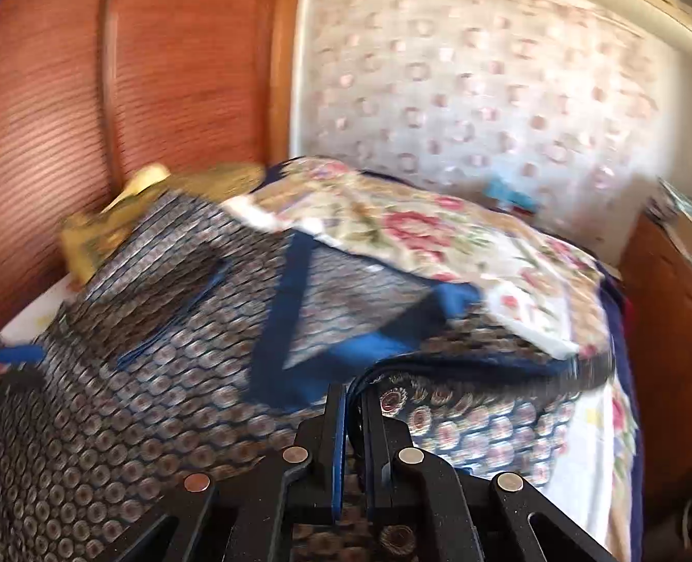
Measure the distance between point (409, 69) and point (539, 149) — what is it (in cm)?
90.7

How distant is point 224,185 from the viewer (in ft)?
1.38

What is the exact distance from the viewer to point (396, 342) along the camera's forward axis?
0.26m

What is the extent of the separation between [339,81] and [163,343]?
2.15 meters

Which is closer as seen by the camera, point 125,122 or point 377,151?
point 125,122

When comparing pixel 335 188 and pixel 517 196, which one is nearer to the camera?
pixel 335 188

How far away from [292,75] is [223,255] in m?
2.09

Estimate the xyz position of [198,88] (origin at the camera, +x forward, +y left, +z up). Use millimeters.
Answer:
(892, 513, 692)

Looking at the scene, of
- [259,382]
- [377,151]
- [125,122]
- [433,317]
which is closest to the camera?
[259,382]

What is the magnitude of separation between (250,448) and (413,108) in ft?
6.69

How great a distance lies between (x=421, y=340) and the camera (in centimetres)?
26.4

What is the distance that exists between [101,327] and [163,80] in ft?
3.03

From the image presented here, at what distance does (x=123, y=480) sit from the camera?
14.1 centimetres

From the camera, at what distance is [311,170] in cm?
133.7

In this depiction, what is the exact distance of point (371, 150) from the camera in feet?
6.67

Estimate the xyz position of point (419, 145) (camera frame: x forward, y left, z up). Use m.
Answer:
(1.868, -0.458, 0.871)

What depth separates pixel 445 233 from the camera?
3.469 feet

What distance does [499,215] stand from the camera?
1.25 m

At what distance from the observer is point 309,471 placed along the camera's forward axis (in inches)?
2.72

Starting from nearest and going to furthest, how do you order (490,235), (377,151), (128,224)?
(128,224)
(490,235)
(377,151)

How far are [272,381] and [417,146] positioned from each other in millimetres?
1967

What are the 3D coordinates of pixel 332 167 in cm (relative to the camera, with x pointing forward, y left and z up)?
(140.3, 6.4, 52.2)

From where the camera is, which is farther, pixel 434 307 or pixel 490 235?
pixel 490 235
